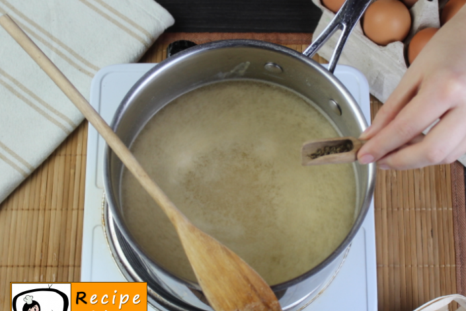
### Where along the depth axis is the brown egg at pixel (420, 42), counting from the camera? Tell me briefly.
Roughly 50.1 centimeters.

